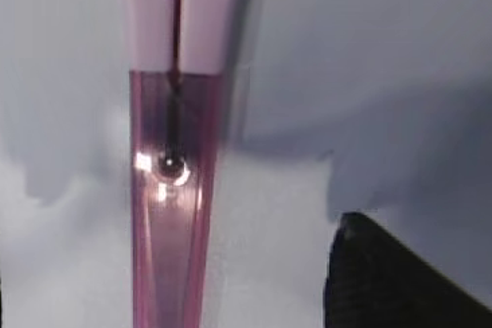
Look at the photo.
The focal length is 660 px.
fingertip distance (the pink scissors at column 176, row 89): 0.03 metres
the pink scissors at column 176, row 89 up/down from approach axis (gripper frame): up: 0.02 metres
